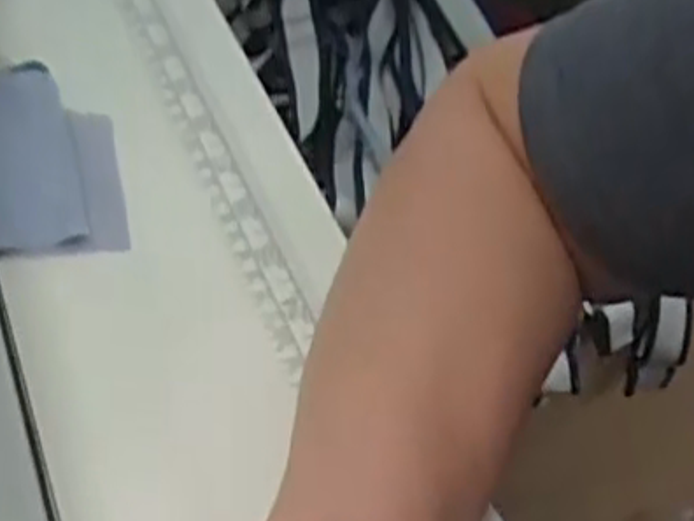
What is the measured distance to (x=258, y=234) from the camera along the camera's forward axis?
39.9 cm

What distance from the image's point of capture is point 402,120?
2.508 ft

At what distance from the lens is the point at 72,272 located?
375 mm

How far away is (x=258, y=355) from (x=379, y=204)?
0.063 metres

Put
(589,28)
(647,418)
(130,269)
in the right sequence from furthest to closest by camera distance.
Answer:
(647,418) > (130,269) > (589,28)

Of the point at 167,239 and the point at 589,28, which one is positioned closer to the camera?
the point at 589,28

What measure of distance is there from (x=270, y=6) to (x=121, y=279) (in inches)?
17.11

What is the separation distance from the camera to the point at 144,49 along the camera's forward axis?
1.520 feet

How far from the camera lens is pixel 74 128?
16.21 inches

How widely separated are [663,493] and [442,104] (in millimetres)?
878

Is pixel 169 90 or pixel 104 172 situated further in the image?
pixel 169 90

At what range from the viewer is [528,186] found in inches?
13.99

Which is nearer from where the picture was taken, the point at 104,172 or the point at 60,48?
the point at 104,172

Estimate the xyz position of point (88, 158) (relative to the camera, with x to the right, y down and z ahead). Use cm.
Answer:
(-9.4, -3.7, 40.2)

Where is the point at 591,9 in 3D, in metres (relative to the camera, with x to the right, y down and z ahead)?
(0.075, -0.077, 0.344)

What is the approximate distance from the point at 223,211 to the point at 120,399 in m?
0.084

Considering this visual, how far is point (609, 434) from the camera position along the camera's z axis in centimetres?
104.8

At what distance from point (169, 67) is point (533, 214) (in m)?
0.180

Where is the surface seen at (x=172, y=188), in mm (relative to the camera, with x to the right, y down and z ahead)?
(-65, -27, 410)

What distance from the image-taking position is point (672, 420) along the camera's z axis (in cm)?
107.9

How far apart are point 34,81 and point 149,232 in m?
0.080

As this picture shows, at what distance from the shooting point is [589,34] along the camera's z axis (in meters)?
0.332

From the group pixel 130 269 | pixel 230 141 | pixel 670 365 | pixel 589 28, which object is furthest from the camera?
pixel 670 365
